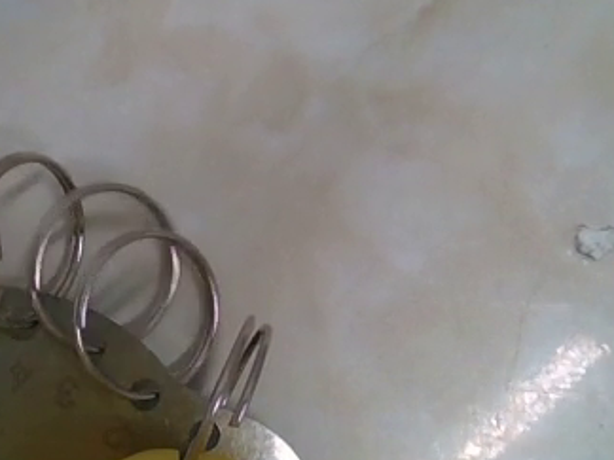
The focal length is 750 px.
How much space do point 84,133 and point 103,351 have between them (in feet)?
0.101

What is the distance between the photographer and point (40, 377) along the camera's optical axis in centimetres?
9.5

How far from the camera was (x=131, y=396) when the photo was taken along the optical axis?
0.098 meters

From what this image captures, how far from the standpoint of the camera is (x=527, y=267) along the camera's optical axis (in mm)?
122

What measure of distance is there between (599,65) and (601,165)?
0.054ft

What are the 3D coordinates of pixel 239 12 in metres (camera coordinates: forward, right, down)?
(0.111, -0.010, -0.033)

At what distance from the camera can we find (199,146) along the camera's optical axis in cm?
10.7

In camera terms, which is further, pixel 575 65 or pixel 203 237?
pixel 575 65

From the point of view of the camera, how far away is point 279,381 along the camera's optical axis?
0.108 meters

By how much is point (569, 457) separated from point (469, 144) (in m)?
0.050

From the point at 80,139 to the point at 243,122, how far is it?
0.024 meters

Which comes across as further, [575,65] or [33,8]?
[575,65]

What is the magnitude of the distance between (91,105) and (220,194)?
2.3 cm

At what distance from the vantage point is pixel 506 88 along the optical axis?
12.3 cm

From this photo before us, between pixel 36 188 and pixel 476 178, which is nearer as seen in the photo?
pixel 36 188

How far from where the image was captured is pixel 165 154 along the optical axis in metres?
0.106

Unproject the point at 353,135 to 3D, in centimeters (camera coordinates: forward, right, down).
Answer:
(11.5, 0.7, -1.4)

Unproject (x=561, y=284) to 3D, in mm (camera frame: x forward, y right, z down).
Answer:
(123, 39, 8)

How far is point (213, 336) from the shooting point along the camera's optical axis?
0.105 m

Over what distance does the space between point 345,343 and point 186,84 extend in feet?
0.146

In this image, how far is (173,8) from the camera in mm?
108
